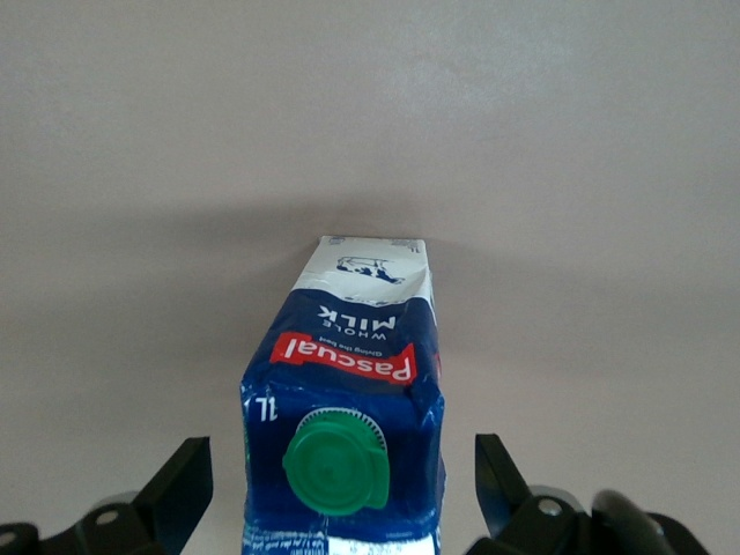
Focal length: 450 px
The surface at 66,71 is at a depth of 29.5 cm.
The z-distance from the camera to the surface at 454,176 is 30.8 cm.
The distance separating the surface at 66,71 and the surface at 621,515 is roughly 37.9 cm.
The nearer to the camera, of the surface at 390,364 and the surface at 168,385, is the surface at 390,364.
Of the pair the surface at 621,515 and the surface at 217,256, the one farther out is the surface at 217,256.
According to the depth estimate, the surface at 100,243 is 32.9 cm from the camera.
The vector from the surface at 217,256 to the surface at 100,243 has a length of 8.9 cm.
